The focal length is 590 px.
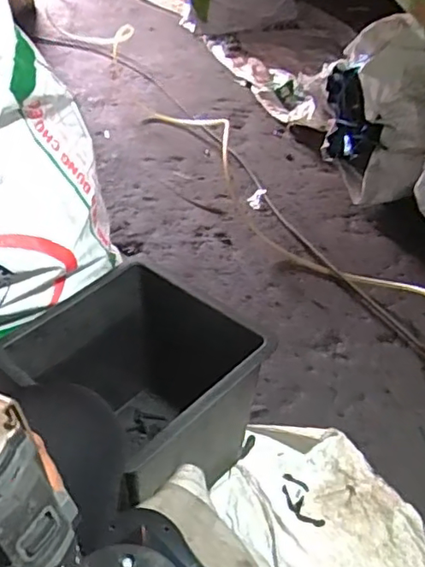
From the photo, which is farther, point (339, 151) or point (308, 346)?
point (339, 151)

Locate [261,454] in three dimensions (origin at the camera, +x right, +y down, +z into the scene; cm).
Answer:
(7.1, 25.5, 86.6)

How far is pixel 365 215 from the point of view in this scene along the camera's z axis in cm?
137.1

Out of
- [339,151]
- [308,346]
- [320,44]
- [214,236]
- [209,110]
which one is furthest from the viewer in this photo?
[320,44]

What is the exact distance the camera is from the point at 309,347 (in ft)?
3.43

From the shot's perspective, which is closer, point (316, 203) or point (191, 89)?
point (316, 203)

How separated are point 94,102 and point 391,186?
1.00 m

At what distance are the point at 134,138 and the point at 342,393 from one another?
1.00m

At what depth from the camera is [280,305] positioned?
1132mm

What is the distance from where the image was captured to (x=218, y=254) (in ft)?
4.10

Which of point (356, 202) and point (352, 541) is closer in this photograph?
point (352, 541)

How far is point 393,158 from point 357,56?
22.9cm

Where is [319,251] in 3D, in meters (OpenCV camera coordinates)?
(0.219, -0.065, 1.247)

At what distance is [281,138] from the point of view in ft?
5.46

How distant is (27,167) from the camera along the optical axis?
0.72 m

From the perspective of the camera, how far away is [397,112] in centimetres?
125.8

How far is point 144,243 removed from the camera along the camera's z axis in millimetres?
1280

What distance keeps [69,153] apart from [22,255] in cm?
17.5

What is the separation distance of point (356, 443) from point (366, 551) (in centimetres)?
18.6

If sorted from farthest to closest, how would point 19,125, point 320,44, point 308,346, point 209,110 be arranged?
point 320,44 → point 209,110 → point 308,346 → point 19,125

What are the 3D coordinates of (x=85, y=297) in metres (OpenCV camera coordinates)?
(-0.168, 0.019, 0.771)

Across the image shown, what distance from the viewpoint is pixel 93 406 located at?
0.52 metres

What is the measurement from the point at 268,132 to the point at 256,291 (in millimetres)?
698
